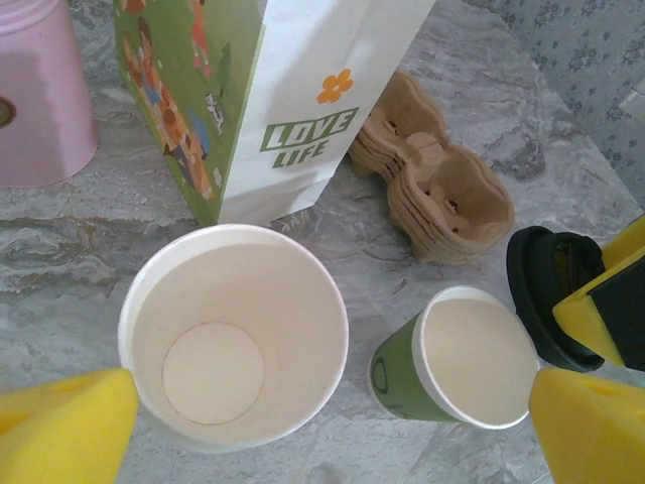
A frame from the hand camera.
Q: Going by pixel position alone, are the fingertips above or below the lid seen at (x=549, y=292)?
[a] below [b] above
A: [a] below
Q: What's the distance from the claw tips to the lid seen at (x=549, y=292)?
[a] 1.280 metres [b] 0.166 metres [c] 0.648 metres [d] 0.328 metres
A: [b] 0.166 metres
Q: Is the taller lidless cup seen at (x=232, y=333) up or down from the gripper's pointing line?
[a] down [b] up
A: [a] down
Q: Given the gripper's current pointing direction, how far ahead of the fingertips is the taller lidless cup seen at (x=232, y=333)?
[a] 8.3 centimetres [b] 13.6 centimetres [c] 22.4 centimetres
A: [b] 13.6 centimetres
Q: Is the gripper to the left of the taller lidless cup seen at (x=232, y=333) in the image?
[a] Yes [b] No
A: [b] No
